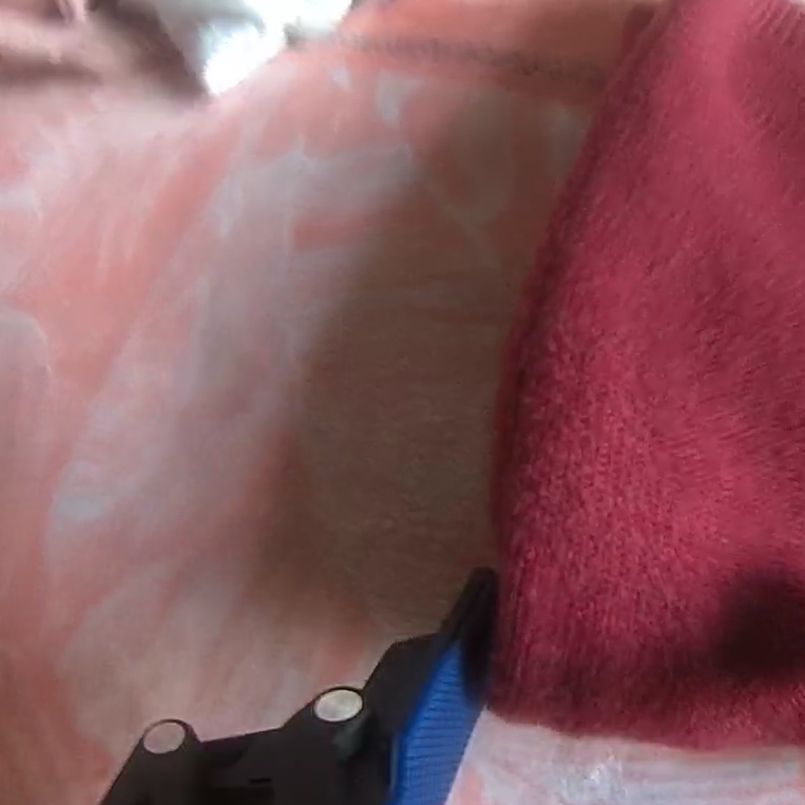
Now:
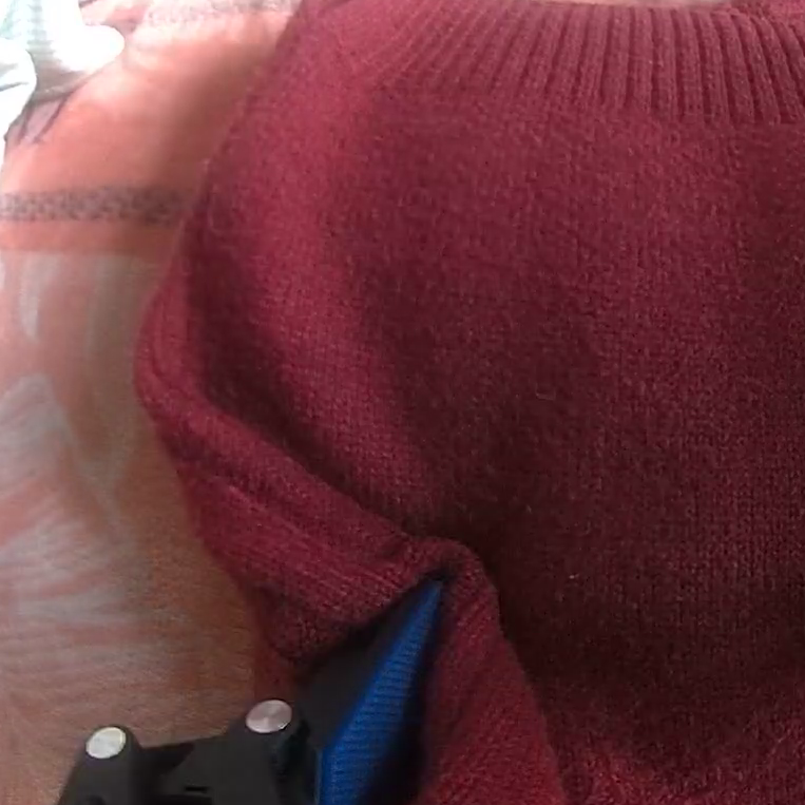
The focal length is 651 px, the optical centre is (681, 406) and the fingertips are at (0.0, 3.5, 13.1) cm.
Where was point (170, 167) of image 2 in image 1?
[531, 45]
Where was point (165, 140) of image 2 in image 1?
[521, 28]
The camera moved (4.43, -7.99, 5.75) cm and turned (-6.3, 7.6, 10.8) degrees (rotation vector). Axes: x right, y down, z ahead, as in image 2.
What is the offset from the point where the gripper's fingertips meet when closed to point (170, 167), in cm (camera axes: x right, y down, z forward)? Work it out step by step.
Match in image 1: (531, 45)
Lens distortion: significant, but it mostly cancels in the depth
With the camera's turn undone = (531, 45) rotated by (6.3, -7.6, -10.8) degrees = (341, -28)
Shift in y = -28 - 167 = -195 px
Pixels from centre = -28 - 406 = -434 px
Depth = (focal length * move down - pixels from centre * move ahead) / shift = (651 * (-7.99) - (-434) * 5.75) / (-195) = (-5201.49 - (-2495.5)) / (-195) = -2705.99 / (-195) = 13.9 cm
Right of the camera ~ -15.2 cm
Down from the camera ~ -7.2 cm
Offset = (right, down, depth) - fingertips = (-15.2, -7.2, 13.9) - (0.0, 3.5, 13.1) = (-15.2, -10.7, 0.8) cm
Between the fingers? no
